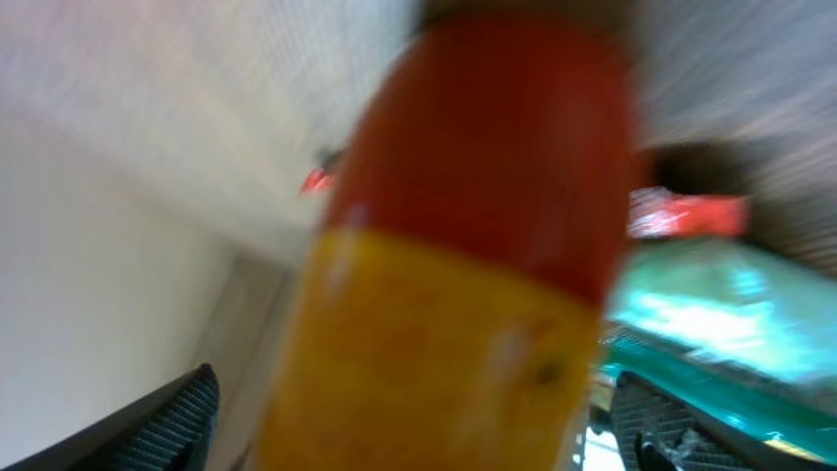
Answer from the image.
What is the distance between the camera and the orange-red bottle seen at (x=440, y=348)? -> 0.055 metres.
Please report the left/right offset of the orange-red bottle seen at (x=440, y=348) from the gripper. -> 0.004 metres right.
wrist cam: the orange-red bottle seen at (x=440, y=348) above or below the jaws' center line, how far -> 0.035 metres up.
